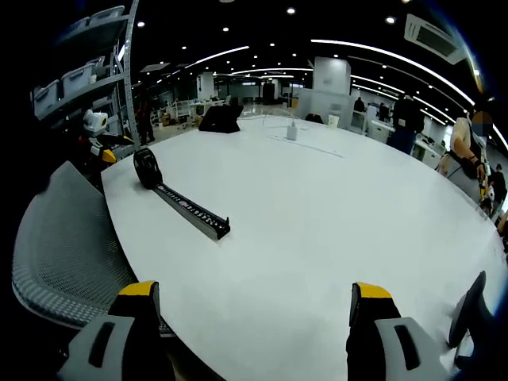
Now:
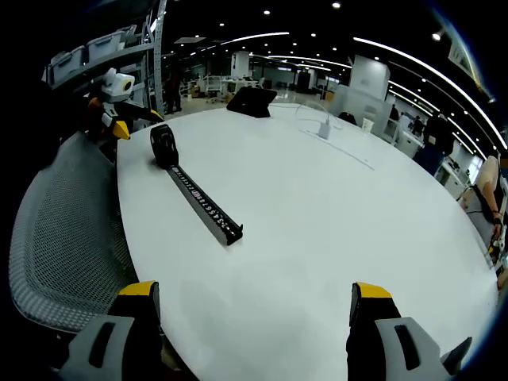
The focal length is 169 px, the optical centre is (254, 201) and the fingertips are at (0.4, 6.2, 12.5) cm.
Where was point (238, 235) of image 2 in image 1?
[226, 229]
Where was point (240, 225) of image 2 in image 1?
[226, 219]
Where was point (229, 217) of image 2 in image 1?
[216, 215]
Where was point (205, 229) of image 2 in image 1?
[195, 230]
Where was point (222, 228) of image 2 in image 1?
[211, 225]
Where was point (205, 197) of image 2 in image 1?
[191, 204]
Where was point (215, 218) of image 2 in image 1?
[203, 219]
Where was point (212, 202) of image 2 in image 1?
[198, 207]
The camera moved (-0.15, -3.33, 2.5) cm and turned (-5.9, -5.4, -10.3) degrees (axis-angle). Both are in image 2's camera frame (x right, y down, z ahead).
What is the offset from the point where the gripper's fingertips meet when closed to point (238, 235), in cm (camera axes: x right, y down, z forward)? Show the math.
Match in image 1: (226, 229)
Lens distortion: small
Without the rotation = (226, 229) rotated by (5.9, 5.4, 10.3) degrees = (239, 207)
Disparity in y = 207 - 235 = -28 px
Pixels from centre = 207 - 201 = 6 px
Depth = (focal length × move down - pixels from centre × move ahead) / disparity = (169 × (-3.33) - 6 × 2.5) / (-28) = (-562.77 - 15) / (-28) = -577.77 / (-28) = 20.6 cm
Right of the camera ≈ -2.1 cm
Down from the camera ≈ 4.3 cm
From the fingertips = (right, down, depth) - fingertips = (-2.1, 4.3, 20.6) - (0.4, 6.2, 12.5) = (-2.5, -1.9, 8.1) cm
Between the fingers? no
